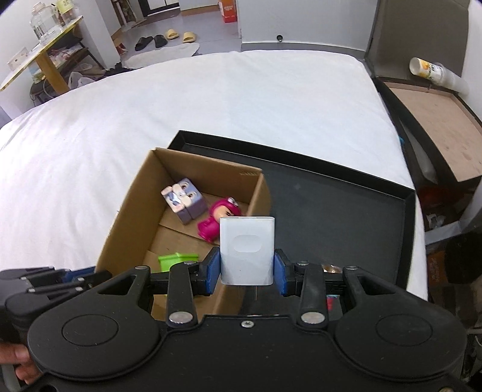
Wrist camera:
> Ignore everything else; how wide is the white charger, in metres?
0.03 m
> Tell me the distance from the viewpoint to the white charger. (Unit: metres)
0.13 m
